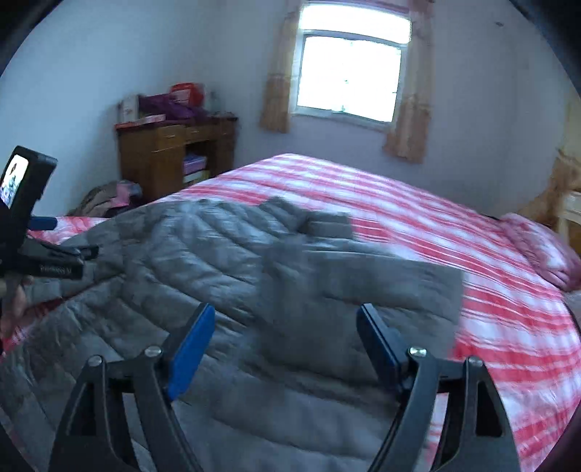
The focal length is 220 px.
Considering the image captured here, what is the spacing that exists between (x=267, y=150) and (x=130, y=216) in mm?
2108

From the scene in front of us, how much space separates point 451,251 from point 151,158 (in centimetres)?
180.0

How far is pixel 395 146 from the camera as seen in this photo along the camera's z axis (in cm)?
170.2

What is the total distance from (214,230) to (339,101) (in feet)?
7.02

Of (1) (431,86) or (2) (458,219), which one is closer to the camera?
(2) (458,219)

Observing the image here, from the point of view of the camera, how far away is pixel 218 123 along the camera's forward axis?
1844 millimetres

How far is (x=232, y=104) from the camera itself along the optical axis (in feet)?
6.74

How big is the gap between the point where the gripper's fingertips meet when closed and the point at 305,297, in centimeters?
16.6

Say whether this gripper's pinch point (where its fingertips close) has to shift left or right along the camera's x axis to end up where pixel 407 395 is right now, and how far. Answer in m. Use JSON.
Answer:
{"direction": "right", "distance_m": 0.040}

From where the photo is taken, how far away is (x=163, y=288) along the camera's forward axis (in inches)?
9.78

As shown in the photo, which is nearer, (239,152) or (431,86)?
(431,86)

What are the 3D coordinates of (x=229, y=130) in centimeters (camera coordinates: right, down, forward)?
(-56.0, -122.6, 205.1)

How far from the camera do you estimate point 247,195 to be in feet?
2.09

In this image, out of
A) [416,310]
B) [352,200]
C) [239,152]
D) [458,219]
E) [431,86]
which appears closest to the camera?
[416,310]

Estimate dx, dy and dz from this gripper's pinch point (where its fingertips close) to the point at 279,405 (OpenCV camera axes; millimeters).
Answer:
(-5, 105, 39)

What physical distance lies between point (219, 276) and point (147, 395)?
0.846 feet

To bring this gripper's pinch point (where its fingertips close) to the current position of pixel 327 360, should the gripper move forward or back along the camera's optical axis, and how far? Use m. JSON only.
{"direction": "forward", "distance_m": 0.078}

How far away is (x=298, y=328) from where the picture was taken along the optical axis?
0.811 ft

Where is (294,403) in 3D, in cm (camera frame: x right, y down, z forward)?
(1.0, 14.1, 16.9)

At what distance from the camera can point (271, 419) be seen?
15.6 centimetres

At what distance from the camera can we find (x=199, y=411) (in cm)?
15.4

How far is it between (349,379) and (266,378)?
0.08m

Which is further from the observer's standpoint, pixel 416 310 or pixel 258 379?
pixel 416 310

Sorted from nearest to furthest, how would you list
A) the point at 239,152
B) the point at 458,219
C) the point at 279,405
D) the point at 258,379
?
the point at 279,405 → the point at 258,379 → the point at 458,219 → the point at 239,152

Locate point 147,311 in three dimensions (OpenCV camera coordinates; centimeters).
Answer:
(-15.7, 7.2, 21.7)

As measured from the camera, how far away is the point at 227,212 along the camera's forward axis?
1.425 feet

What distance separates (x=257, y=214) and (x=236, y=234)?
0.09m
